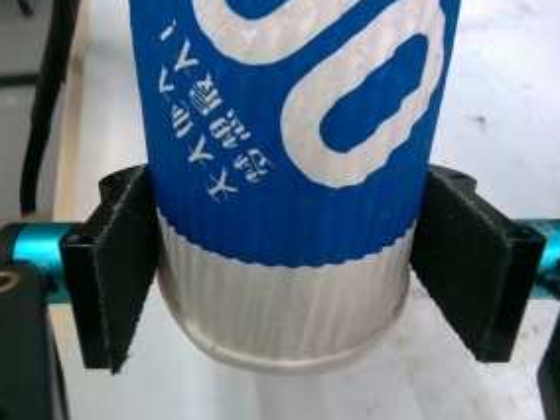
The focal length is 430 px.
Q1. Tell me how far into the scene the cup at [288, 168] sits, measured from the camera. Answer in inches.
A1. 2.8 in

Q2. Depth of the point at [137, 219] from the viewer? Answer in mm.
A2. 88 mm

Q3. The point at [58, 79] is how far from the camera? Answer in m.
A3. 0.312 m

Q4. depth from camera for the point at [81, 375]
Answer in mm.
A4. 173 mm

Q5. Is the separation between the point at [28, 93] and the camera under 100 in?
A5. yes

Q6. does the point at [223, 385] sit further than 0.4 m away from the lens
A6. no

